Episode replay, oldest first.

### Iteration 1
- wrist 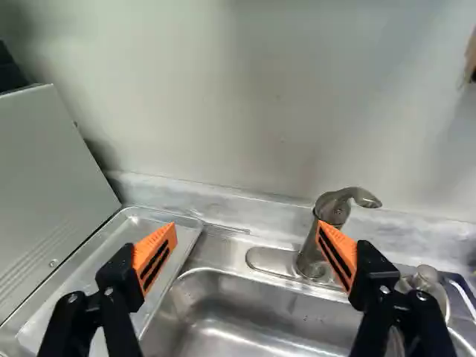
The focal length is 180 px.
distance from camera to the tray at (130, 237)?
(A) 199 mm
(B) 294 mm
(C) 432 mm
C
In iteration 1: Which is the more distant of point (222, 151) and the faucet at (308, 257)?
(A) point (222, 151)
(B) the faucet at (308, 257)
A

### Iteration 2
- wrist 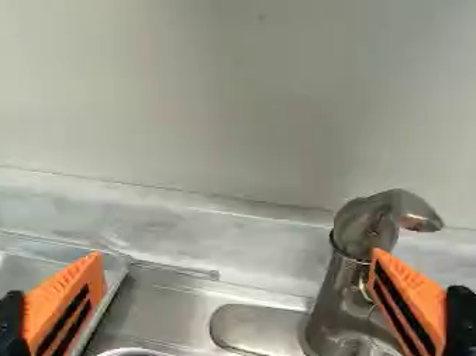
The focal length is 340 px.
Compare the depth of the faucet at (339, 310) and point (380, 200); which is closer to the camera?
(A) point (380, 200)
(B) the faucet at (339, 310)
A
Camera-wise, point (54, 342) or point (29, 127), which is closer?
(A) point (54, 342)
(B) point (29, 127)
A
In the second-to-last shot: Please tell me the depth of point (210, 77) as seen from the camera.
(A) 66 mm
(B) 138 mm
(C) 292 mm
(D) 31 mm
C
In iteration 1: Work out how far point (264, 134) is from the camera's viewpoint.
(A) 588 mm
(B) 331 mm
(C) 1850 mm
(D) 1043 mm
B

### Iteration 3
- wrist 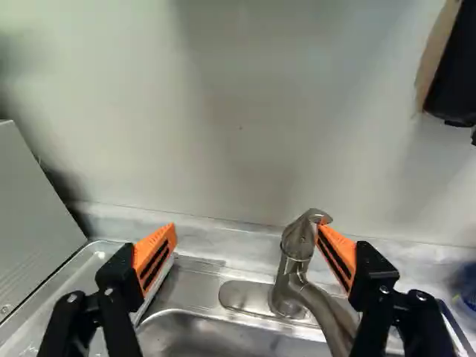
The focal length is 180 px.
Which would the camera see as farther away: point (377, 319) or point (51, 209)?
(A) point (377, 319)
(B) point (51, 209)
B
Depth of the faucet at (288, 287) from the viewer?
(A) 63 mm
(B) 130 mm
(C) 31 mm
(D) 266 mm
D
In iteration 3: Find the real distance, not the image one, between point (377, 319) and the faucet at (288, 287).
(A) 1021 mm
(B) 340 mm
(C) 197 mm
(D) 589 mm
C
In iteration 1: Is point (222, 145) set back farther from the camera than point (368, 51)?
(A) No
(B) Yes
B
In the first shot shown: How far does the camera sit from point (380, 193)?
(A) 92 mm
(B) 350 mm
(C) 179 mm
B
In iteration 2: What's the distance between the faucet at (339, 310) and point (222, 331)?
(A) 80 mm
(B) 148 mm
B
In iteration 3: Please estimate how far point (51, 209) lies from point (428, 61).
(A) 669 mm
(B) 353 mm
A
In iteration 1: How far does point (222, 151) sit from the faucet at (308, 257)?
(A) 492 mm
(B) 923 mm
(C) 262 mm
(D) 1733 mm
C
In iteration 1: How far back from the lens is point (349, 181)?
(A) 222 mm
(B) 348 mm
B
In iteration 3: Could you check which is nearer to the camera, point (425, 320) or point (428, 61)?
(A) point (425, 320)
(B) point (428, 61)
A
